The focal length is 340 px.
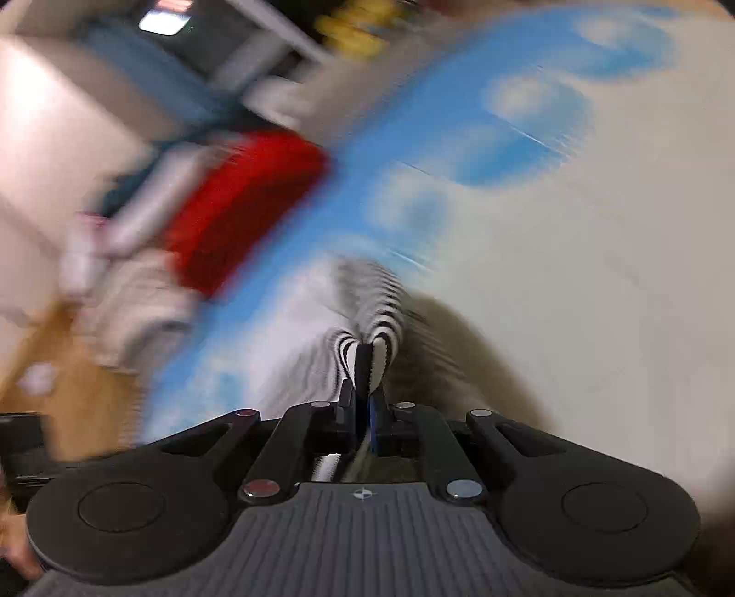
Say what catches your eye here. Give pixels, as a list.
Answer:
- black-and-white striped garment (368, 312)

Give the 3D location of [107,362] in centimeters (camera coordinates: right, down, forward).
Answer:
(-104.7, 21.7, 112.1)

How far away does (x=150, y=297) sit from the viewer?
1003 millimetres

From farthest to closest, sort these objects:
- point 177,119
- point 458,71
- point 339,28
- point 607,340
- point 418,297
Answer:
point 177,119 → point 339,28 → point 458,71 → point 418,297 → point 607,340

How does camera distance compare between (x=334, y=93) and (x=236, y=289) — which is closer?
(x=236, y=289)

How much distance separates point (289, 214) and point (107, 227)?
74.1cm

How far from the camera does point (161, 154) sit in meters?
0.930

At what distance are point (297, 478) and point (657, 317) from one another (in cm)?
26.2

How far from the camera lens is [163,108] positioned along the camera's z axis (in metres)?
1.485

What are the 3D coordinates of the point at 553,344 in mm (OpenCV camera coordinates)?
(151, 28, 242)

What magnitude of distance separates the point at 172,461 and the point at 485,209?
0.411 m

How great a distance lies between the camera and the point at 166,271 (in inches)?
38.80

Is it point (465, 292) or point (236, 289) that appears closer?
point (465, 292)

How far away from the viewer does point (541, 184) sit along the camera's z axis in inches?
13.33

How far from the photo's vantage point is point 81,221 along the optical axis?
2.999 ft

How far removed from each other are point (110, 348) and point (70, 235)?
758 mm

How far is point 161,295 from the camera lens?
3.294 ft

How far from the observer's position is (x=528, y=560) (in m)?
0.038
